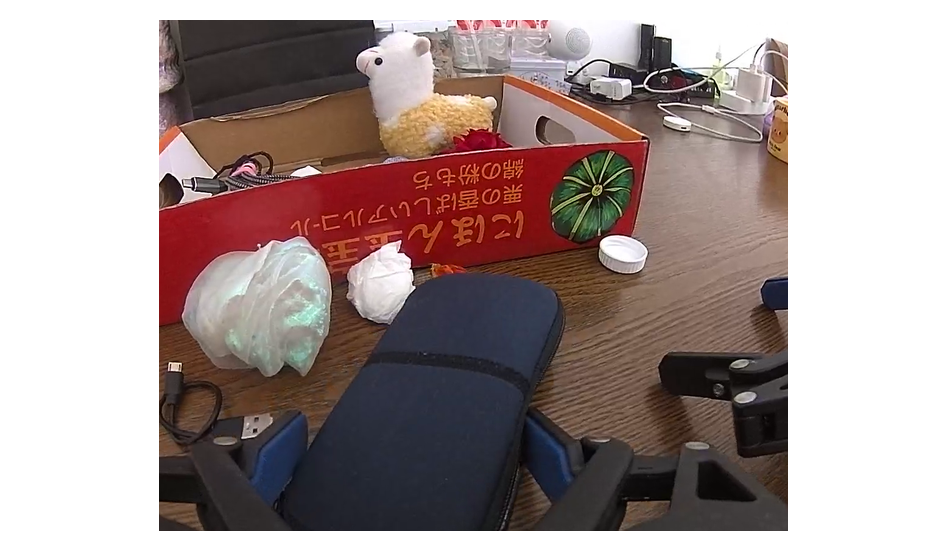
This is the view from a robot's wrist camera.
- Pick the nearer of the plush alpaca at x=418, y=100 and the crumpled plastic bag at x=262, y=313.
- The crumpled plastic bag
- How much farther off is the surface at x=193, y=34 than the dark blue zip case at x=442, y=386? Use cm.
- 29.3 cm
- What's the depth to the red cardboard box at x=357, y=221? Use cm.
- 22.2 cm
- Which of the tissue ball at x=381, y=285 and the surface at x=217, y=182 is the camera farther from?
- The surface at x=217, y=182
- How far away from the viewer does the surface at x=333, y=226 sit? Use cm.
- 21.9 cm
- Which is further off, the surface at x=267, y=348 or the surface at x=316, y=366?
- The surface at x=316, y=366
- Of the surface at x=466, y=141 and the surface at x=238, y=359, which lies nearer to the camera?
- The surface at x=238, y=359
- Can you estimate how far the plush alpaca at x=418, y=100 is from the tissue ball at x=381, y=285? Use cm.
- 21.8 cm
